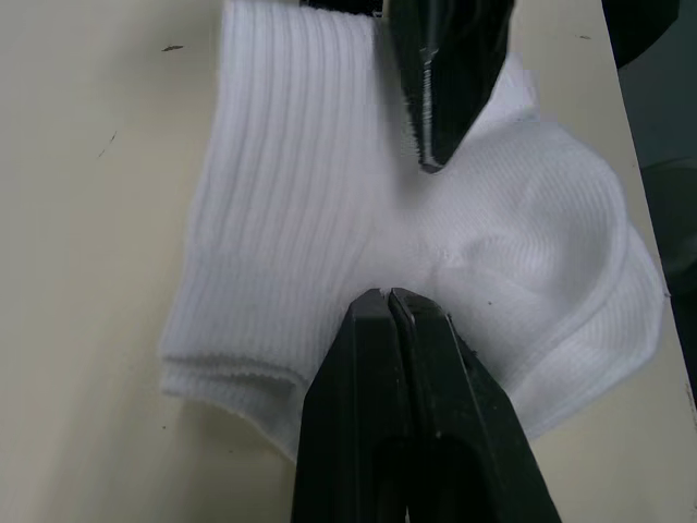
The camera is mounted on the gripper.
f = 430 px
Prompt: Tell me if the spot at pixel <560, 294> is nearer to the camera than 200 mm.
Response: yes

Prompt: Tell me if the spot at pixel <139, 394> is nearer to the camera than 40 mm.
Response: no

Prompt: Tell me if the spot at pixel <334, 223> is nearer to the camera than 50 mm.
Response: no

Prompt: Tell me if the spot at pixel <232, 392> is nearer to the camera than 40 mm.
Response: no

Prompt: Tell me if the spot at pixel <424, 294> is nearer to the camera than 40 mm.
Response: no

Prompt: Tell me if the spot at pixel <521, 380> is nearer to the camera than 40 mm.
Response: no

